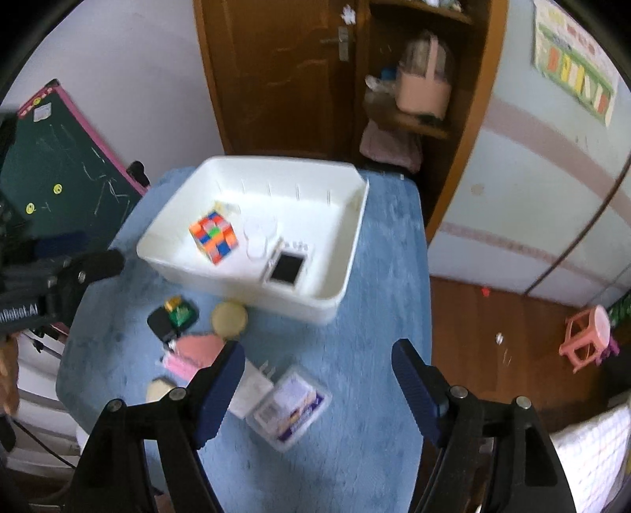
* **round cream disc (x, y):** (229, 319)
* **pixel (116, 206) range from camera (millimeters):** 506
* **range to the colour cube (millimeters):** 325
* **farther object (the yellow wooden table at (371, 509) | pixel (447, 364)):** Not in this picture.
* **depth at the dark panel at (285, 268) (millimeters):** 326
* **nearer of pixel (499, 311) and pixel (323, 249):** pixel (323, 249)
